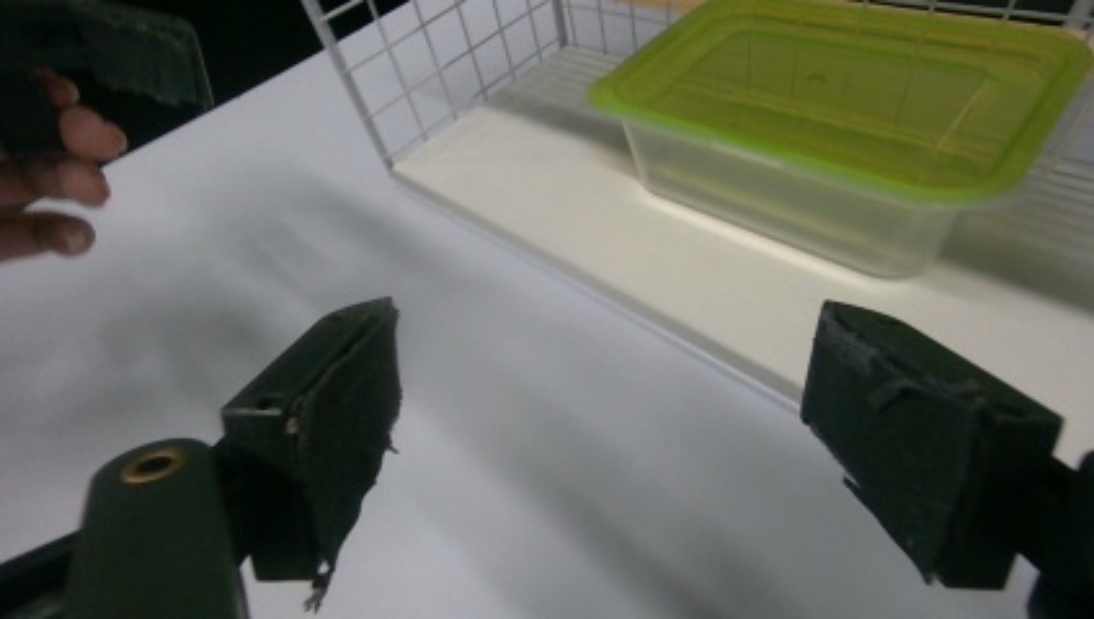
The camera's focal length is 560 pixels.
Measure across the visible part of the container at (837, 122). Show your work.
Real size ≈ 14.9 cm
Edges: (591, 102), (1031, 159)
Apparent size = √((1031 - 591)² + (159 - 102)²) = 444 px
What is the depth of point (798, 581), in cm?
16.3
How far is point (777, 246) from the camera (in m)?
0.230
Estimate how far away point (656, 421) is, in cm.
20.5
